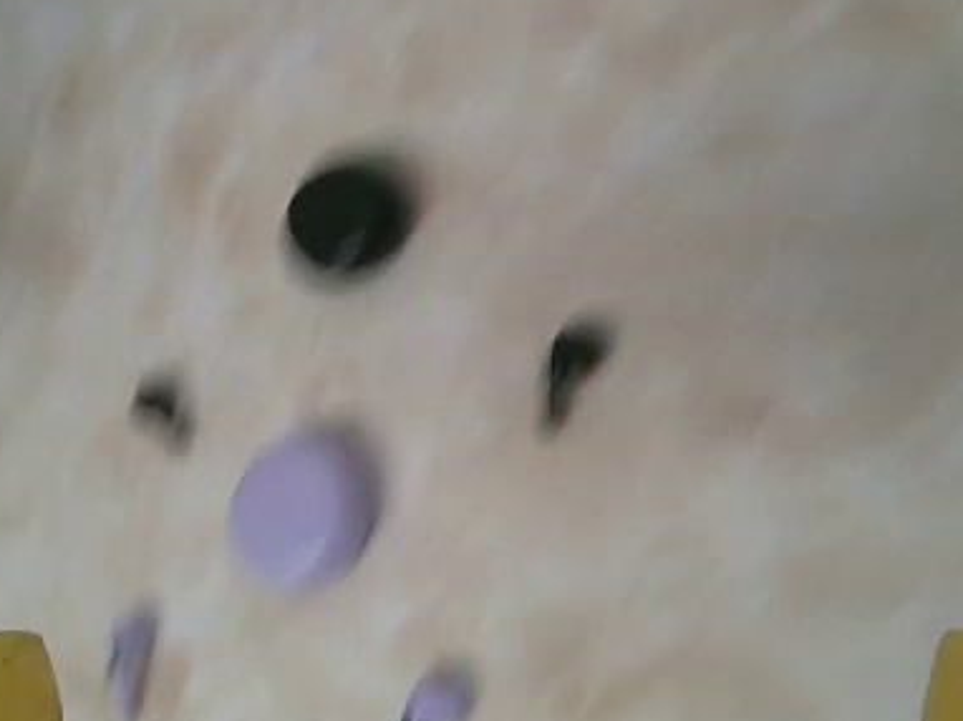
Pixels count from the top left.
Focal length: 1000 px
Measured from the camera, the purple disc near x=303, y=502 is 30.5 cm away.
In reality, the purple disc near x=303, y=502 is 4.8 cm wide.
